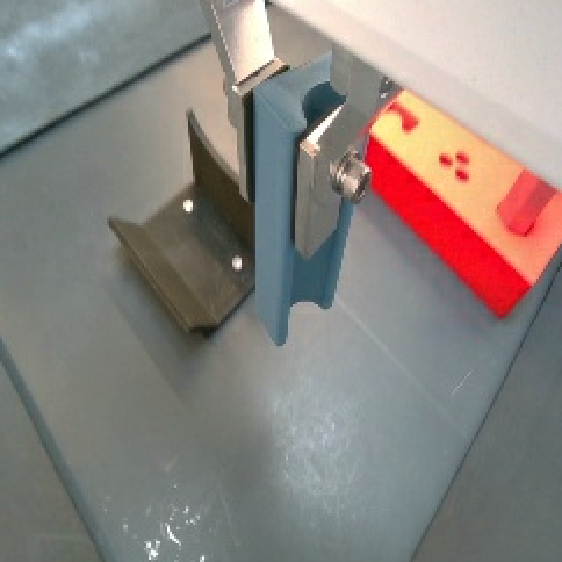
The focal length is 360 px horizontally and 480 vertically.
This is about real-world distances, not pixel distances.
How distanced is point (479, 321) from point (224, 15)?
33.6cm

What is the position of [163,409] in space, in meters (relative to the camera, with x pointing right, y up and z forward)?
(-0.097, -0.080, 0.298)

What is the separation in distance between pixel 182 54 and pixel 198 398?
380mm

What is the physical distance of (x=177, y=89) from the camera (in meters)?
0.472

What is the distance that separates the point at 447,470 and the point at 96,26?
0.530 m

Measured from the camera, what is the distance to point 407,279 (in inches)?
14.71

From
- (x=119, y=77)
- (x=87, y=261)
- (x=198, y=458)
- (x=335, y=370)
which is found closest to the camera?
(x=198, y=458)

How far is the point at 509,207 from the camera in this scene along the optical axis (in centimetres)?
34.1

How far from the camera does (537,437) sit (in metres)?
0.278

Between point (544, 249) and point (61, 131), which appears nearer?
point (544, 249)

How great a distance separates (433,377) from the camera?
0.331m

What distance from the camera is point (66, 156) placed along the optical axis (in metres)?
0.406

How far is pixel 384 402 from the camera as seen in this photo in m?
0.317

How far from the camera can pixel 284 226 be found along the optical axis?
0.145m

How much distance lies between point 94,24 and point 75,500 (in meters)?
0.412

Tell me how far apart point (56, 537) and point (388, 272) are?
32.4 centimetres

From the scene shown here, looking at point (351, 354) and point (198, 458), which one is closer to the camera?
point (198, 458)

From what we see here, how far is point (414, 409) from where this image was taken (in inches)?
12.47

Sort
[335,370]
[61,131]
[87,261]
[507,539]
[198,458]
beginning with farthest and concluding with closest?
1. [61,131]
2. [87,261]
3. [335,370]
4. [198,458]
5. [507,539]

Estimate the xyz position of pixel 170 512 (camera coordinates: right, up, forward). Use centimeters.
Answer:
(-8.2, -12.9, 26.7)

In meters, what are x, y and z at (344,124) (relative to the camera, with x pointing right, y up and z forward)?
(0.019, 0.035, 0.109)

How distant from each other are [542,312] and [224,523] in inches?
12.95

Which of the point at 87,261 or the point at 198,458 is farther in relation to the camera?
the point at 87,261
